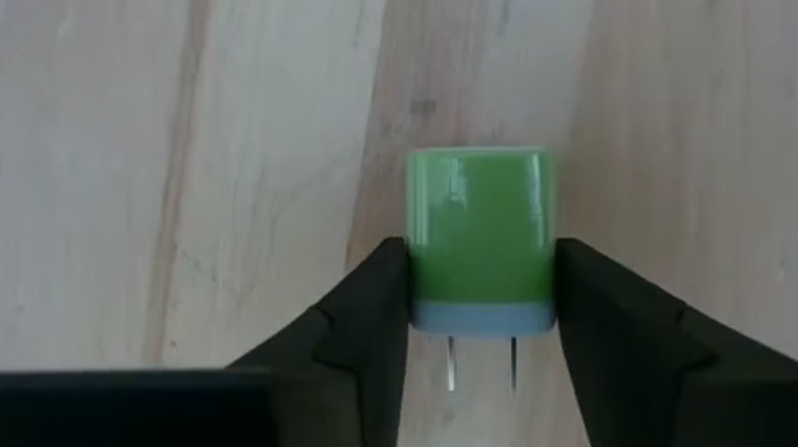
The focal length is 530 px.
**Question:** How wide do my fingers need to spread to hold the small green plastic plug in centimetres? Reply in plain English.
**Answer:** The small green plastic plug is roughly 3 centimetres across.

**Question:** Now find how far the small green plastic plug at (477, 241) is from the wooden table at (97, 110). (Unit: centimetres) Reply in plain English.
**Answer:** The direct distance between the wooden table and the small green plastic plug works out to 10 centimetres.

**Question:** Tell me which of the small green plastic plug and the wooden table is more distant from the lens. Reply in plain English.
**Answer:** Depth comparison of the small green plastic plug and the wooden table: the farther is the wooden table.

